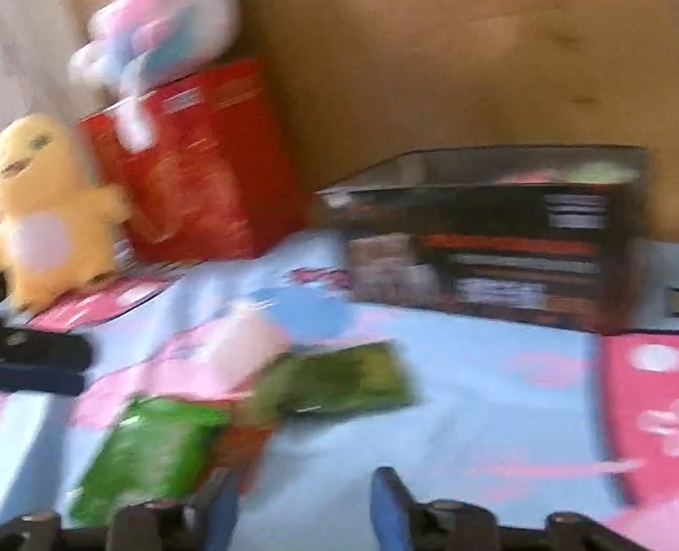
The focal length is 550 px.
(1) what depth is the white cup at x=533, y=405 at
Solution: not in view
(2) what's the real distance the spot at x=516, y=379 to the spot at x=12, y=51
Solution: 89.7 centimeters
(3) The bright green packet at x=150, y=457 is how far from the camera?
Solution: 23.2 centimeters
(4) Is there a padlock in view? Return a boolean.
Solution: false
